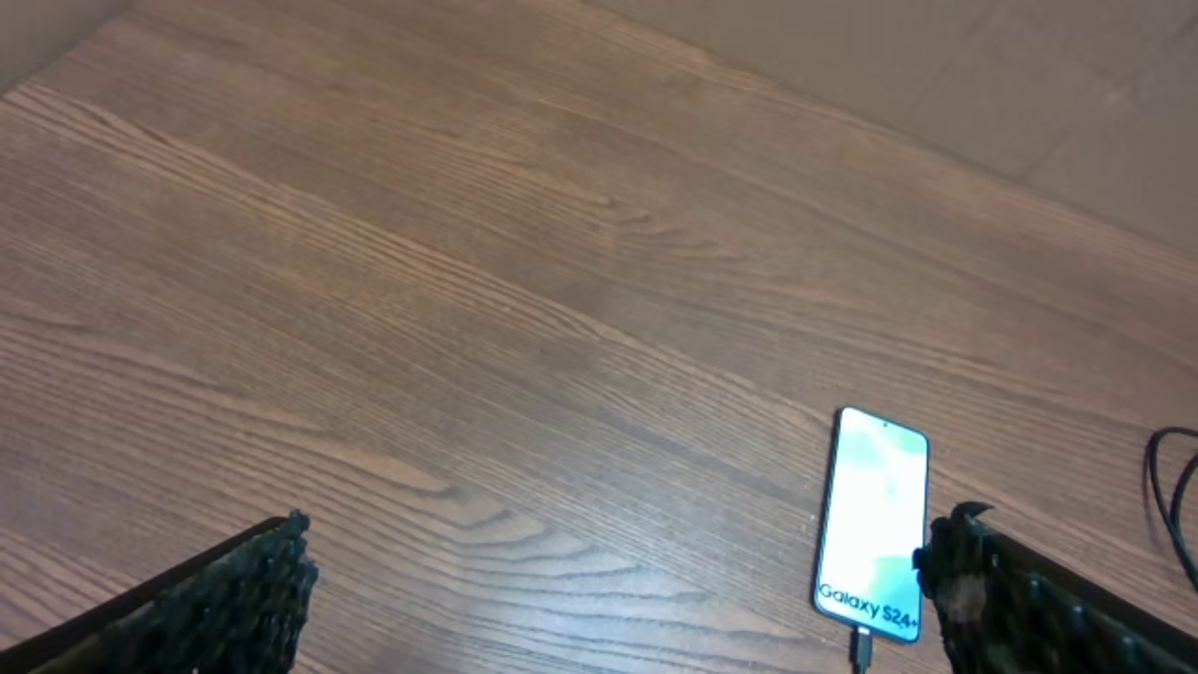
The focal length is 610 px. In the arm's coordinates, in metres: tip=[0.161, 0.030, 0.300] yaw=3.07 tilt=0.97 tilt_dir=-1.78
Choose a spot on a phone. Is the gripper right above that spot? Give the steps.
Phone: at (875, 508)
Spot straight below the gripper: (487, 635)
Gap right in the picture: about 0.271 m
Gap up in the picture: about 0.089 m
Picture right, in the arm's axes = (cos(yaw), sin(yaw)) = (cos(3.07), sin(3.07)) = (-0.997, 0.072)
Picture up, in the arm's axes = (-sin(yaw), cos(yaw)) = (-0.072, -0.997)
Move = gap right * picture right + gap up * picture up = 0.271 * (-0.997, 0.072) + 0.089 * (-0.072, -0.997) = (-0.277, -0.069) m
Target = tip + move = (0.161, 0.030) + (-0.277, -0.069) = (-0.116, -0.039) m
Length of the move = sqrt((-0.277)^2 + (-0.069)^2) = 0.285 m
Lined up (within 0.02 m)? 0.285 >= 0.02, so no
